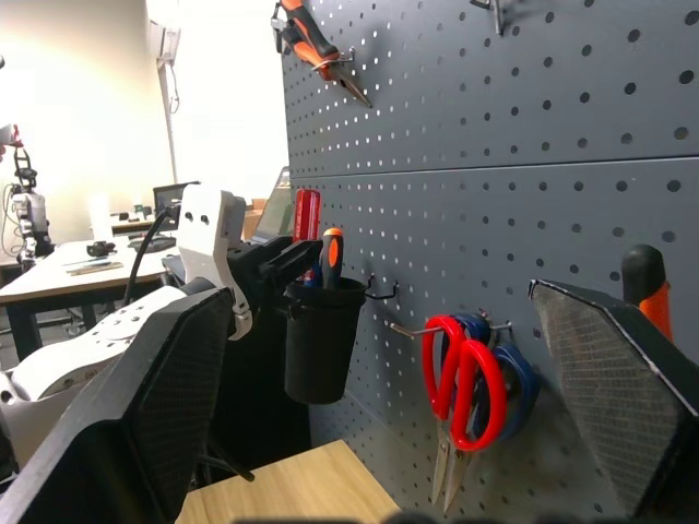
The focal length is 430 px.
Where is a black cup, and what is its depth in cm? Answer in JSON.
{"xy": [323, 316], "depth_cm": 40.1}
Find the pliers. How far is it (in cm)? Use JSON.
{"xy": [301, 35], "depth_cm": 44.7}
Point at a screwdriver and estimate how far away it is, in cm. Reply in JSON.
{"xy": [647, 288], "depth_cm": 15.1}
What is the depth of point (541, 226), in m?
0.258
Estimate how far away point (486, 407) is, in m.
0.280
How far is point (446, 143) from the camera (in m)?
0.322
